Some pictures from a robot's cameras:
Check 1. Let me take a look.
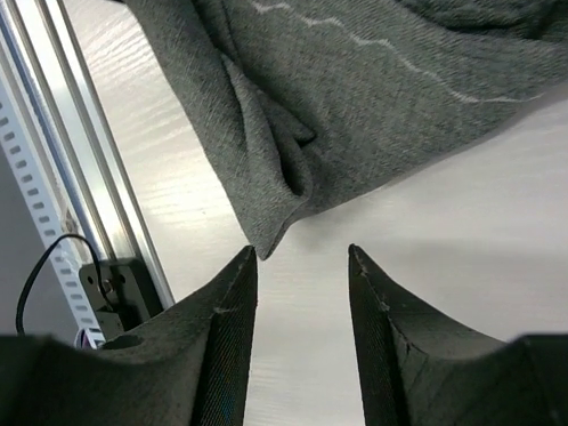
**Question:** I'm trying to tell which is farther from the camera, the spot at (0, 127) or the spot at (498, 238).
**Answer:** The spot at (0, 127).

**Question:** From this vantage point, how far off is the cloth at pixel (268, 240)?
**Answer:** Around 7.3 in.

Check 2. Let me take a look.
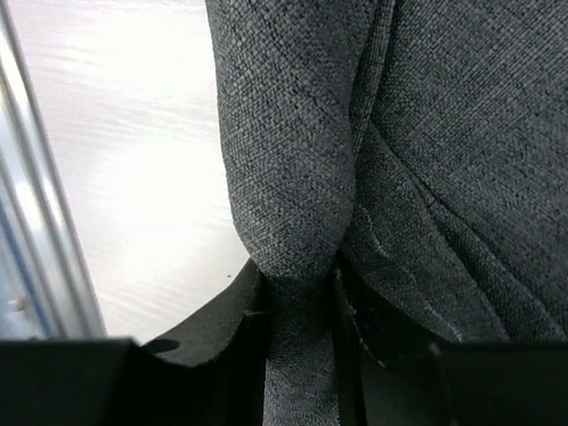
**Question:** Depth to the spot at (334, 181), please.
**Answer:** Around 4.5 in.

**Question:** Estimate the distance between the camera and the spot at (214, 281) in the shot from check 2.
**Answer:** Around 7.6 in.

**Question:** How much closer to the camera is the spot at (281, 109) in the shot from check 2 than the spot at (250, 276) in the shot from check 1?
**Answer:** 1.1 in.

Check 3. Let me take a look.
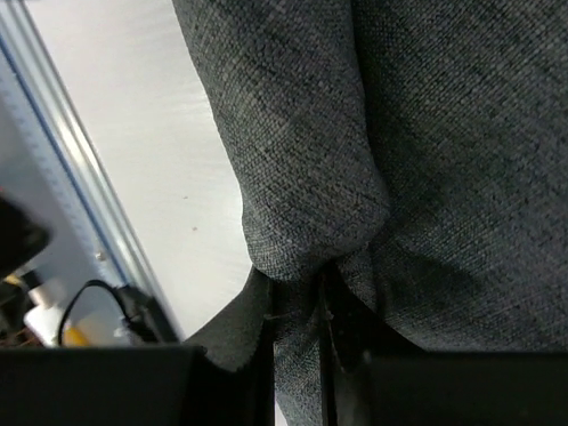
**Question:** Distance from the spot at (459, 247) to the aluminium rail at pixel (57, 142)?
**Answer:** Around 11.7 in.

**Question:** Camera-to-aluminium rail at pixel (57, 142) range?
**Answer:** Around 12.6 in.

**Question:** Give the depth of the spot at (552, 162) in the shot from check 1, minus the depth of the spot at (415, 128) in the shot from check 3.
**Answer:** 1.3 in.

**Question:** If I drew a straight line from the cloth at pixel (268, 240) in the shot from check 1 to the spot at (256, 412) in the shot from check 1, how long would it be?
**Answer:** Around 6.0 in.

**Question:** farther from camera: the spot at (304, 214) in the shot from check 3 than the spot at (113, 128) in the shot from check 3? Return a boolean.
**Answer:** False

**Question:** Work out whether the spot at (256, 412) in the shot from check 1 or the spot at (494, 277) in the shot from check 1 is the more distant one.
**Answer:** The spot at (256, 412) in the shot from check 1.

